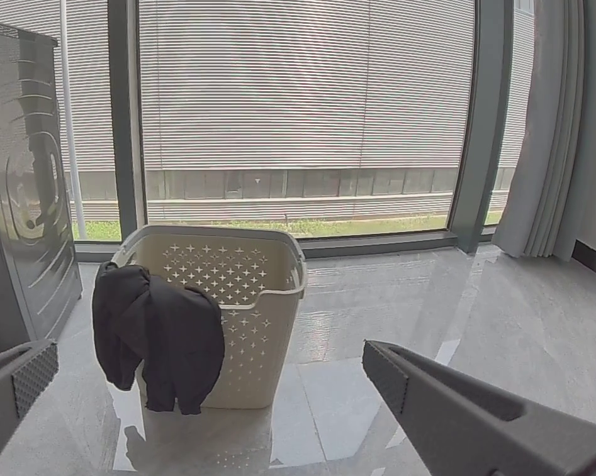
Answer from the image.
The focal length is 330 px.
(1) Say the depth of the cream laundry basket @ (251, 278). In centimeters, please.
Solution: Somewhere near 82.7 centimeters.
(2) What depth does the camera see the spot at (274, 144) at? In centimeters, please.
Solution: It's 120.7 centimeters away.
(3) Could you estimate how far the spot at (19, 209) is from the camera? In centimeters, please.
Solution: The depth is 52.8 centimeters.
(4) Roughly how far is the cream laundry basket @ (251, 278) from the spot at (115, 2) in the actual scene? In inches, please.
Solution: Around 35.4 inches, point to point.
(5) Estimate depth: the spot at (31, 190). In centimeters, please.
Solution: Around 57.7 centimeters.
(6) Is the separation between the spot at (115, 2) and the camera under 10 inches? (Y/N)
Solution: N
